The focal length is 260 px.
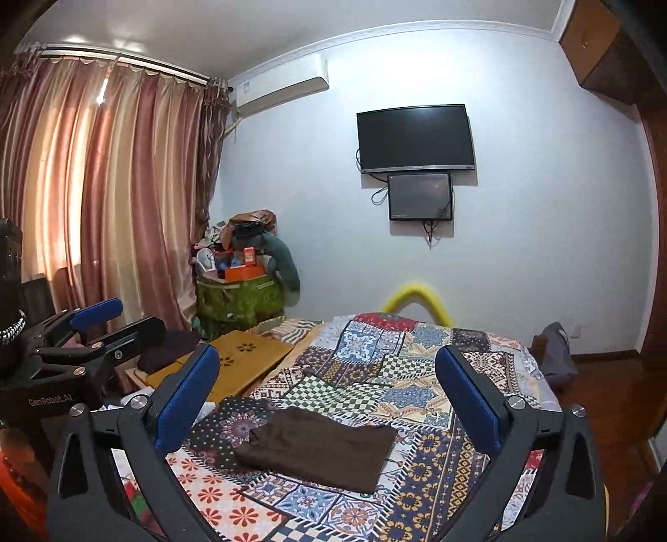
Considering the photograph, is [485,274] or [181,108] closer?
[485,274]

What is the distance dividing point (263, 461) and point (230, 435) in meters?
0.143

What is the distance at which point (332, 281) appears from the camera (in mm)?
1875

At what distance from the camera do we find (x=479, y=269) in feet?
4.666

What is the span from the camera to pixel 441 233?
1.492 meters

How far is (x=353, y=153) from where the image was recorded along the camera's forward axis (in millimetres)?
1631

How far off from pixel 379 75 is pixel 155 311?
7.565 feet

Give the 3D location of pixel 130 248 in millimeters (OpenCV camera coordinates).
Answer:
(-1304, -188, 1351)

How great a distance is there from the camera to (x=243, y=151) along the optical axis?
202.0cm

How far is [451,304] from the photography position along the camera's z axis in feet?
5.053

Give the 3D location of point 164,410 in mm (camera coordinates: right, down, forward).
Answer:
(-55, 46, 66)

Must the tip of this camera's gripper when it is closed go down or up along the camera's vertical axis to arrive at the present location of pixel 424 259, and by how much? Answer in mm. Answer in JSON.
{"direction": "up", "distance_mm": 142}

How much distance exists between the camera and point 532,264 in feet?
4.102

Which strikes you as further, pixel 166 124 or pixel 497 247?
pixel 166 124

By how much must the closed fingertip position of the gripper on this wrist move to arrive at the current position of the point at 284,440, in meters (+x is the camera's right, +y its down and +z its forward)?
(-0.075, 0.256, 0.258)

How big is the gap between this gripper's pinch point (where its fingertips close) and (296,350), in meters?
0.824

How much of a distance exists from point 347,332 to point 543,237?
1403 millimetres

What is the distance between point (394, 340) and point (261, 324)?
0.725 meters

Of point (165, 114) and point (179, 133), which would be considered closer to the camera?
point (165, 114)

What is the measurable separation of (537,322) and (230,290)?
6.997ft

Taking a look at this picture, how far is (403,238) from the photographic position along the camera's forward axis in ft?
5.269

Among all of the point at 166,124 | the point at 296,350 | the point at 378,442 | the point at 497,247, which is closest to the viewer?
the point at 378,442

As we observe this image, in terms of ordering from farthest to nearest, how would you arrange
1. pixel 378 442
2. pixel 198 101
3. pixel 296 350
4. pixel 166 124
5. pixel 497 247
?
pixel 198 101
pixel 166 124
pixel 497 247
pixel 296 350
pixel 378 442

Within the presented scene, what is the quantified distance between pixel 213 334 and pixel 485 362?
1841 millimetres

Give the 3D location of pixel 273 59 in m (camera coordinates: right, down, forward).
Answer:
(-0.459, -1.917, 1.638)

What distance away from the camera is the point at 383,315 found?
1.043 m

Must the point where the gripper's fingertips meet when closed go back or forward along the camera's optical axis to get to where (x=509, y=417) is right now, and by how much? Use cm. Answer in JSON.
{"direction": "back", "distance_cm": 7.1}
